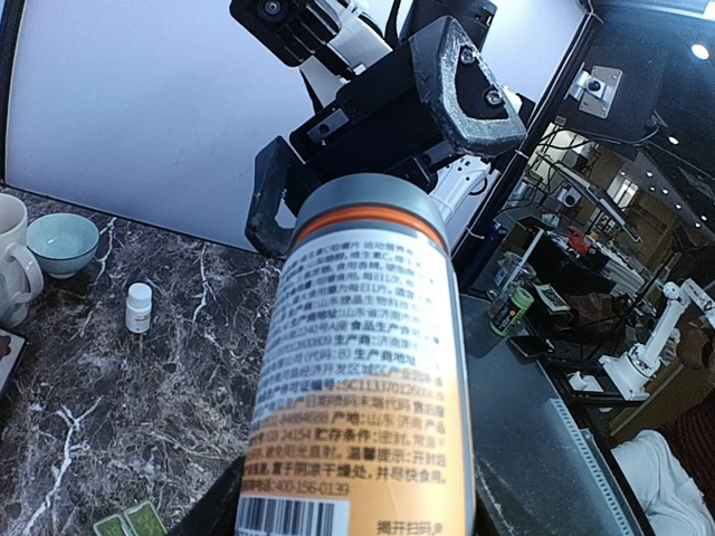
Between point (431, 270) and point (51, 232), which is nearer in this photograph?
point (431, 270)

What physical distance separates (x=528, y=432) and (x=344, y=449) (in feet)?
2.151

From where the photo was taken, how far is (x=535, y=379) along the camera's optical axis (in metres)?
0.729

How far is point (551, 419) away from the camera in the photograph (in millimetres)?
631

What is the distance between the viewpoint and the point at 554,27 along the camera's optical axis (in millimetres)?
569

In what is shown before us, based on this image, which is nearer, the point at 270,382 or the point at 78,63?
the point at 270,382

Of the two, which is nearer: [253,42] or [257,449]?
[257,449]

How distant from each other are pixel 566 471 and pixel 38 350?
79.9 cm

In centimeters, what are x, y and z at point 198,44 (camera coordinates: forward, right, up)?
(51.5, -24.3, 36.6)

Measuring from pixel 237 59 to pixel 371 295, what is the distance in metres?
0.608

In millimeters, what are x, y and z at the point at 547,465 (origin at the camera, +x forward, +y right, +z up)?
(523, 333, -326)

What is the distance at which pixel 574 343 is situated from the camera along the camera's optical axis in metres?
2.793

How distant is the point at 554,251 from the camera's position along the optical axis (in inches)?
127.68

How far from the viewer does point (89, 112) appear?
0.531 metres

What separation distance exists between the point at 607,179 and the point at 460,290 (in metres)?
4.475

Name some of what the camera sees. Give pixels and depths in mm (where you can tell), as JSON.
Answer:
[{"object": "pale green bowl", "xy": [62, 240], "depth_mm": 437}, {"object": "white mug", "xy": [11, 262]}]

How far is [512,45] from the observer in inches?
23.13

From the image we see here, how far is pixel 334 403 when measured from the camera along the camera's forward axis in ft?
0.219
